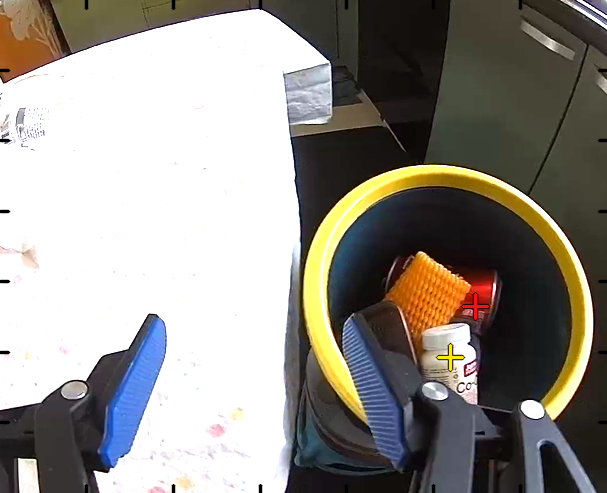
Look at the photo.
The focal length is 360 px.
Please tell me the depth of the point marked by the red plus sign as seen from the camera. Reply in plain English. Roughly 11.4 inches from the viewpoint.
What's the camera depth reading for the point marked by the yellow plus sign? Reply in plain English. The camera is 9.4 inches from the point marked by the yellow plus sign.
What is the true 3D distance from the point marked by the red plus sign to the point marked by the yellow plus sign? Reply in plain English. Just about 2.8 inches.
